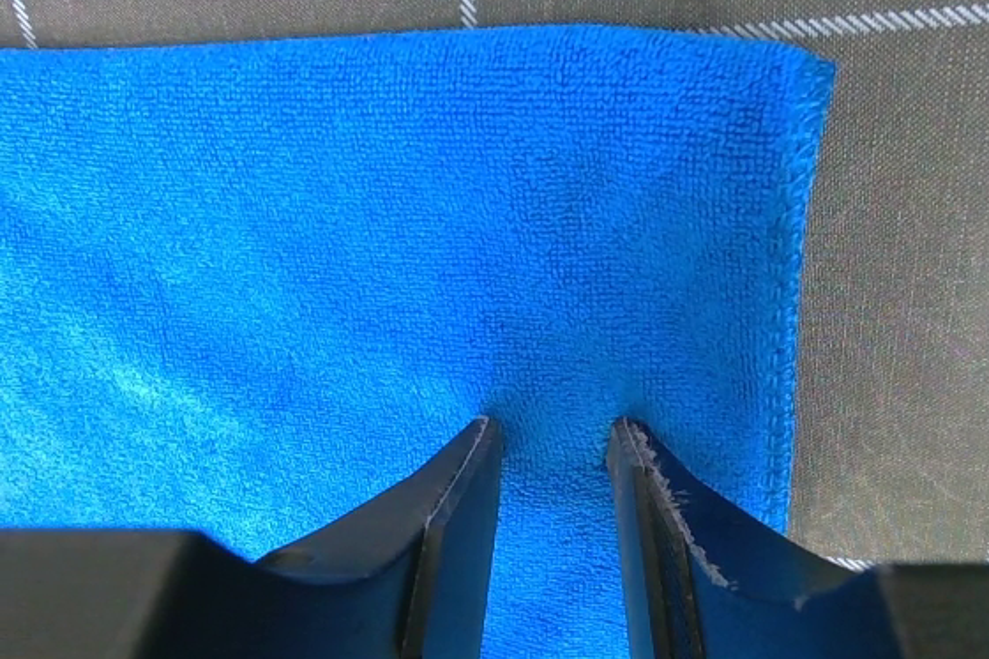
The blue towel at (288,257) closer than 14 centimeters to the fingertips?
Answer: Yes
